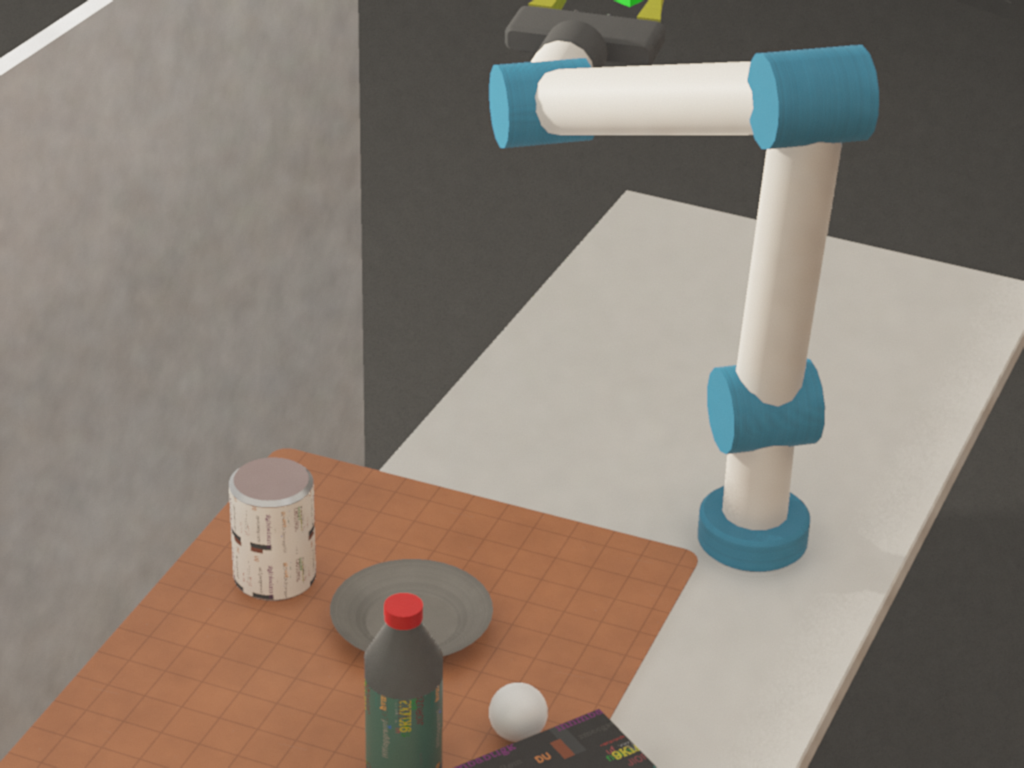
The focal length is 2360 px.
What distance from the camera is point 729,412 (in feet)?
6.831

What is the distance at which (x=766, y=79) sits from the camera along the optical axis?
1.888 m

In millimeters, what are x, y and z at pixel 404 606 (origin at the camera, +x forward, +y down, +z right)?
(1825, 172, -83)

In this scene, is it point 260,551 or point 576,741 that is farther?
point 260,551

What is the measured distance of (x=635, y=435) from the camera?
7.687 ft

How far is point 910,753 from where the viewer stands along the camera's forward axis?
2.924 m

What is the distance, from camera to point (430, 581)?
6.940 feet

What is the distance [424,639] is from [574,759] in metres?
0.161

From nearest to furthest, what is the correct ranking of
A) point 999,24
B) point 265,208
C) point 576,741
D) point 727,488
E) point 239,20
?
point 576,741
point 727,488
point 239,20
point 265,208
point 999,24

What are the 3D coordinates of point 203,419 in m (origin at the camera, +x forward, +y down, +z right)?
(2.710, 0.041, -0.354)

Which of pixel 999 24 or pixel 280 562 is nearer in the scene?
pixel 280 562

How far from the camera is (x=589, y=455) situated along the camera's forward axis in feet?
7.585

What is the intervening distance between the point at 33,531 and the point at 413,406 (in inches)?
46.98

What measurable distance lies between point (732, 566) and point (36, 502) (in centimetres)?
73.3

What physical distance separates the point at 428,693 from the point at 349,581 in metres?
0.275

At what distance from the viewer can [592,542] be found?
2.187m

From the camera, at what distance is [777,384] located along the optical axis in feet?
6.771
